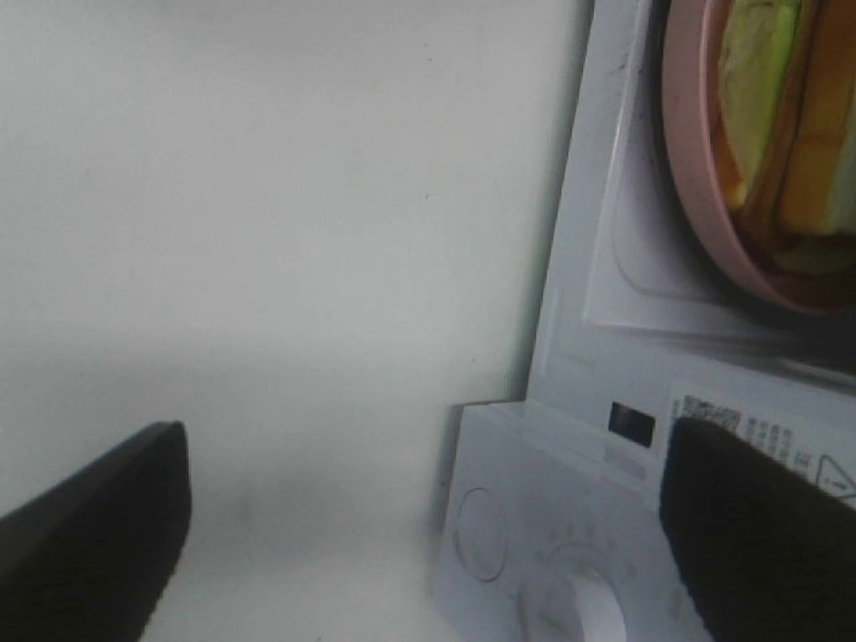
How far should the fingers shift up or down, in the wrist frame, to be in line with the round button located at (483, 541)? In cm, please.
Down by 12.5 centimeters
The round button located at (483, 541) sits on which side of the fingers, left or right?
Right
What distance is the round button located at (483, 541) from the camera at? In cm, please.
28.2 centimeters
